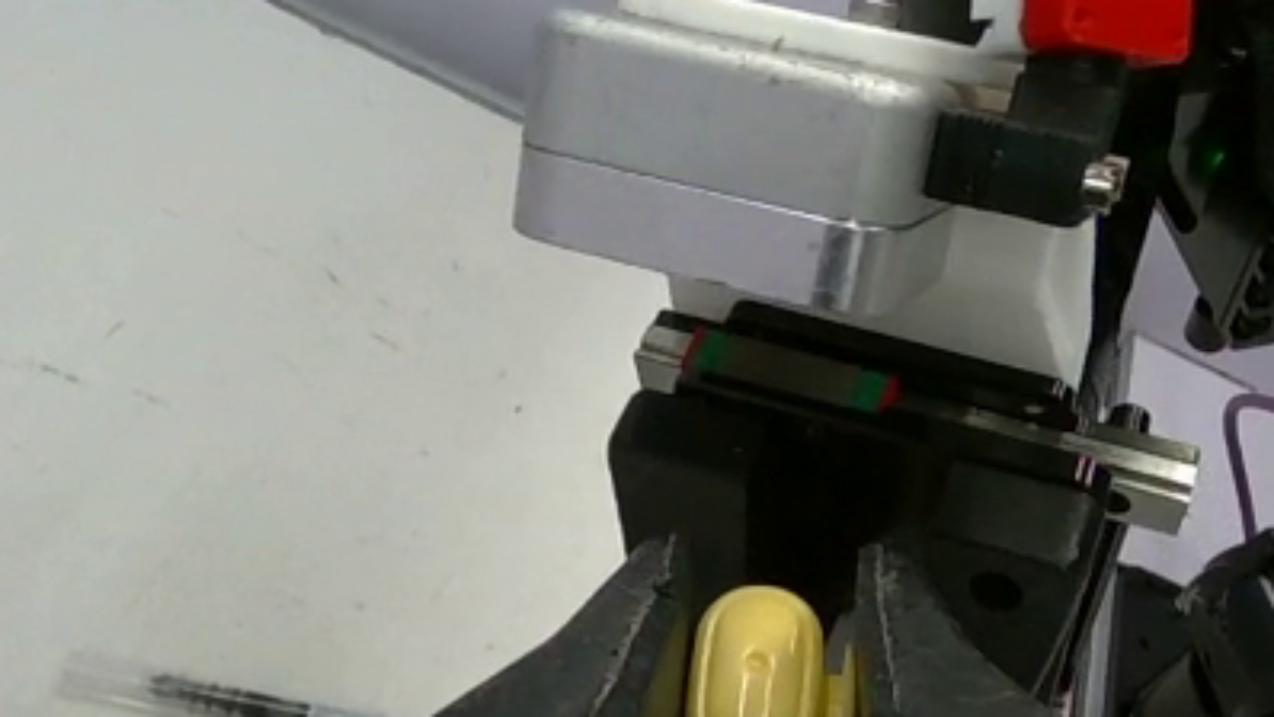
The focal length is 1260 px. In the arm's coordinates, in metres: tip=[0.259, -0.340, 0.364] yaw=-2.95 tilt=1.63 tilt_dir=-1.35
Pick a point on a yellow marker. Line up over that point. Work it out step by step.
Yellow marker: pixel (766, 715)
Going straight down, the gripper lands: below the image
Error right in the image ≈ -0.002 m
Error up in the image ≈ -0.023 m, ignoring height (the point only appears above the landing spot because of the viewpoint)
Image right, in the arm's axes = (cos(yaw), sin(yaw)) = (cos(-2.95), sin(-2.95)) = (-0.982, -0.190)
Image up, in the arm's axes = (-sin(yaw), cos(yaw)) = (0.190, -0.982)
Move = error right × image right + error up × image up = -0.002 × (-0.982, -0.190) + (-0.023) × (0.190, -0.982) = (-0.002, 0.023) m
New position = tip + move = (0.259, -0.340) + (-0.002, 0.023) = (0.257, -0.317) m
Distance to move = √((-0.002)² + 0.023²) = 0.023 m
Lined up to begin with (within 0.02 m)? 0.023 ≥ 0.02, so no
